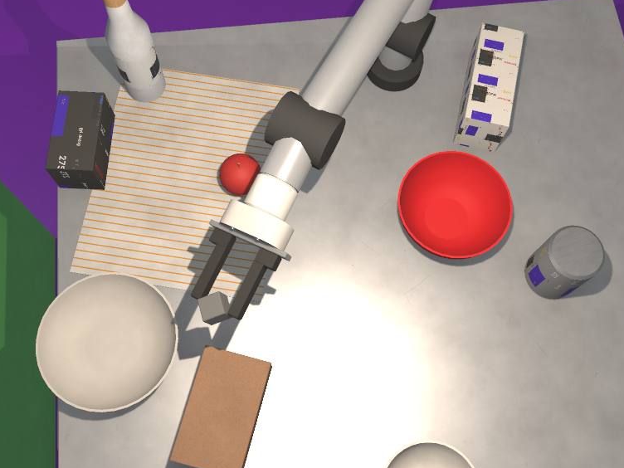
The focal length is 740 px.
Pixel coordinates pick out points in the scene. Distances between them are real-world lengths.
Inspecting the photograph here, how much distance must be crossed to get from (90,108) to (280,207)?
14.75 inches

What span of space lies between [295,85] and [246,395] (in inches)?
18.94

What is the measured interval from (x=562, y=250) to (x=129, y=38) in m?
0.63

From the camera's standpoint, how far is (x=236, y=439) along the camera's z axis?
3.050 feet

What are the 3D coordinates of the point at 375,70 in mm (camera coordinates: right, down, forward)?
(96, -246, 1117)

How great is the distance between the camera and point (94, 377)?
0.99 meters

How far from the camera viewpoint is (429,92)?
3.759ft

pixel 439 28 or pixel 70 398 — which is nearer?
pixel 70 398

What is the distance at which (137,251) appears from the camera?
3.443ft

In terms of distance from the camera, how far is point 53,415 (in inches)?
72.65

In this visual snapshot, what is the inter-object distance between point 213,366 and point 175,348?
0.06 m

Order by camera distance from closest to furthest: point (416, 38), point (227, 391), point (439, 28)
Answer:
point (227, 391), point (416, 38), point (439, 28)

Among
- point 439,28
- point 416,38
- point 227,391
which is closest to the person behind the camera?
point 227,391

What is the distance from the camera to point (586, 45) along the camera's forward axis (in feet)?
3.88

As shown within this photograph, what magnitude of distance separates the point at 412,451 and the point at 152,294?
0.40 m

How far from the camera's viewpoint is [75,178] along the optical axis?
3.419 ft

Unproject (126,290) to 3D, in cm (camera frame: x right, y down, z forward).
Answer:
(-25.3, 7.8, 101.2)

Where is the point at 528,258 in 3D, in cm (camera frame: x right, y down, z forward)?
(30.8, 3.5, 105.1)

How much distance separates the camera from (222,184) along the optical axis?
105.1cm

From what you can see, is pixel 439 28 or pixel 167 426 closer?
pixel 167 426

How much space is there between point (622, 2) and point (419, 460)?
1887 millimetres

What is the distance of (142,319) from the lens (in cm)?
101.5
